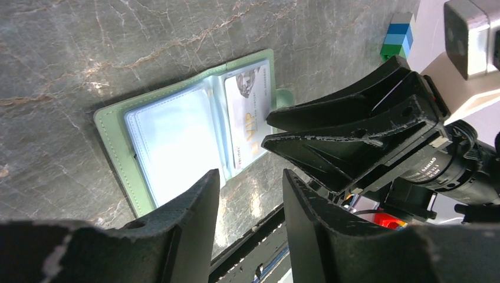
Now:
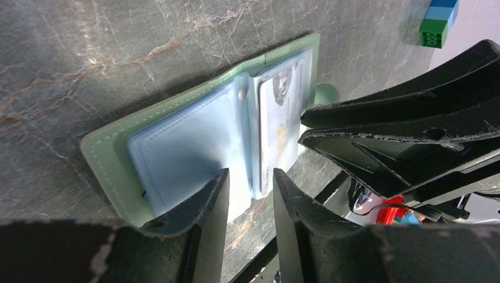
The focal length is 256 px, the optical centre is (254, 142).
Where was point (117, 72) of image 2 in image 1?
[114, 72]
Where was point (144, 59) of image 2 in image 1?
[132, 65]
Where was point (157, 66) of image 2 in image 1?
[141, 70]
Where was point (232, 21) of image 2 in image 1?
[196, 42]
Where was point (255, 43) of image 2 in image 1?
[217, 58]
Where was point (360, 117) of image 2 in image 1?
[307, 114]
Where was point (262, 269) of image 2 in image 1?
[242, 259]
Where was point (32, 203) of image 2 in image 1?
[54, 156]
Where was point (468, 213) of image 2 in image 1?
[435, 214]
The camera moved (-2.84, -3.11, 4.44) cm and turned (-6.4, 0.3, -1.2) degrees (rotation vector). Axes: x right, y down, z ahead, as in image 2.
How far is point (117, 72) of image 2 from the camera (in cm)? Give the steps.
Same point in image 1: (114, 72)
Lens distortion: small
Corrected for the turn = (114, 72) rotated by (6.4, -0.3, 1.2) degrees = (109, 37)
Shift in y = 37 - 72 = -35 px
Pixels from centre = 37 - 142 = -105 px
Depth = (focal length · move down - pixels from centre · move ahead) / shift = (256 · (-3.11) - (-105) · 4.44) / (-35) = (-796.16 - (-466.2)) / (-35) = -329.96 / (-35) = 9.4 cm
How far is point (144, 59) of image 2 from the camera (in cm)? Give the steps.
Same point in image 1: (132, 65)
Lens distortion: small
Corrected for the turn = (132, 65) rotated by (6.4, -0.3, 1.2) degrees = (127, 30)
Shift in y = 30 - 59 = -29 px
Pixels from centre = 30 - 142 = -112 px
Depth = (focal length · move down - pixels from centre · move ahead) / shift = (256 · (-3.11) - (-112) · 4.44) / (-29) = (-796.16 - (-497.28)) / (-29) = -298.88 / (-29) = 10.3 cm
